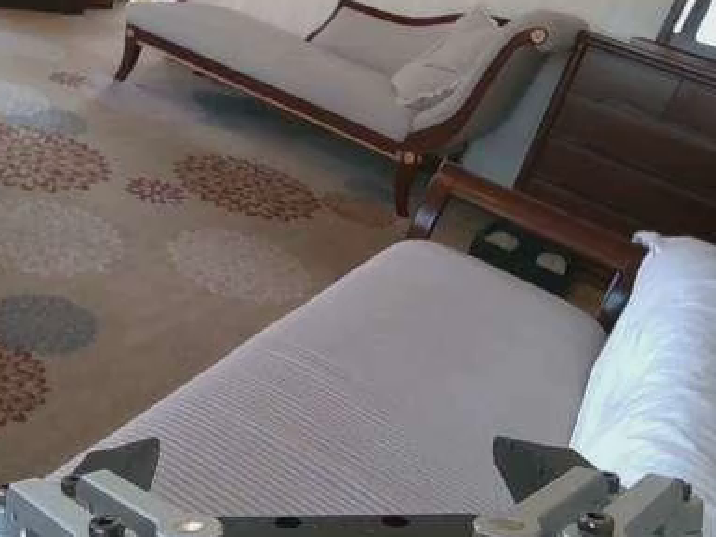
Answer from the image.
The distance between the lens and the surface at (423, 181) is 3.2 meters.
The photo places the surface at (173, 162) at a depth of 2.8 meters.
Of the pair the surface at (649, 4) and the surface at (8, 114), the one farther out is the surface at (649, 4).
From the viewpoint, the surface at (672, 298) is farther than the surface at (415, 389) by approximately 0.2 meters.
The distance between the lens and the surface at (157, 186) is 2.5 meters.
The estimated distance from the surface at (8, 114) to the surface at (423, 181) is 1.7 meters.
The vector from the surface at (173, 162) to the surface at (672, 298) has a length of 2.0 meters.
